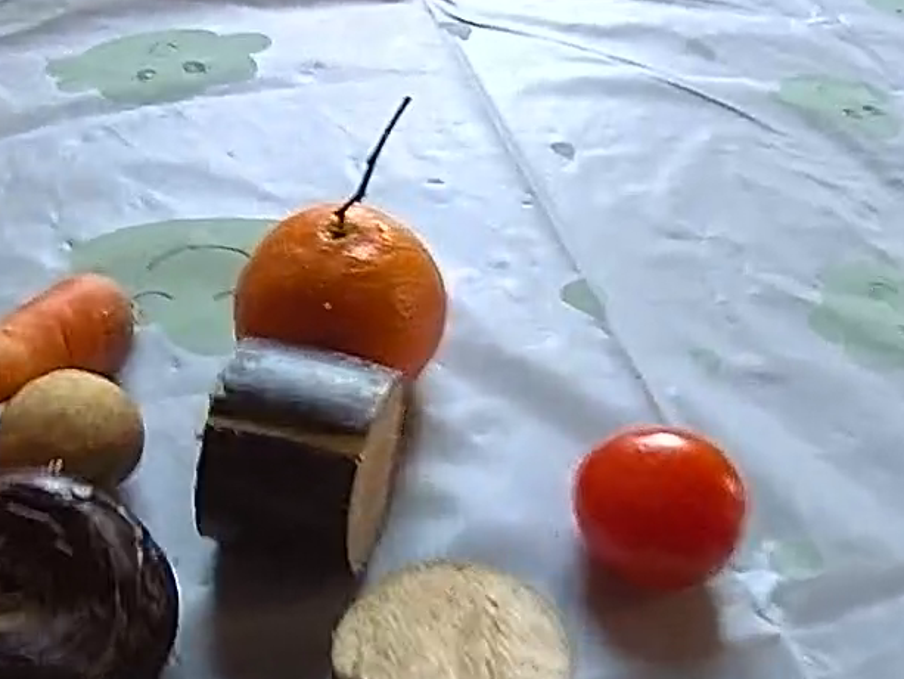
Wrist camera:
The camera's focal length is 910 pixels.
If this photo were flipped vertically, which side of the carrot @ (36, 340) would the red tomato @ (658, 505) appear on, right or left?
right
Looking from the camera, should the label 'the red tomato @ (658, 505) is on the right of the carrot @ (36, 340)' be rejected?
no
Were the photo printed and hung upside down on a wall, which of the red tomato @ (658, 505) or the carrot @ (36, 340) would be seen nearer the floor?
the carrot
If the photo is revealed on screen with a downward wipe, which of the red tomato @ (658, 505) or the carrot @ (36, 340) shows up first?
the carrot
